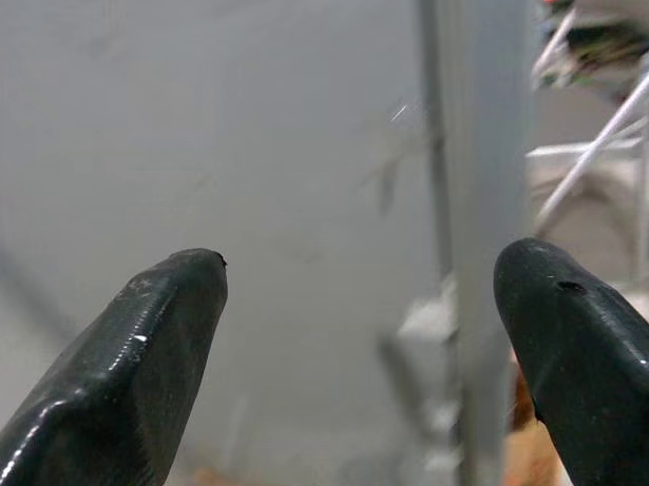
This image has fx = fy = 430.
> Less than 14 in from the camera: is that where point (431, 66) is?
yes
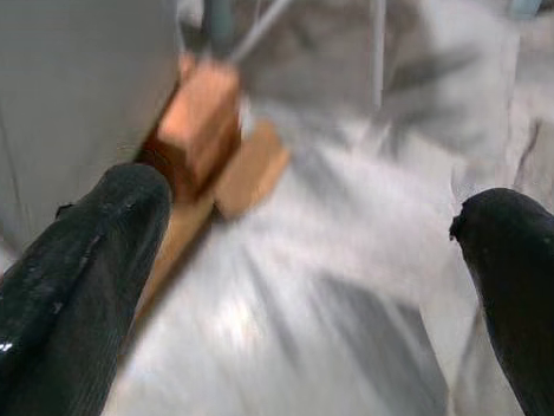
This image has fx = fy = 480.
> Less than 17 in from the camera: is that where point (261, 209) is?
no
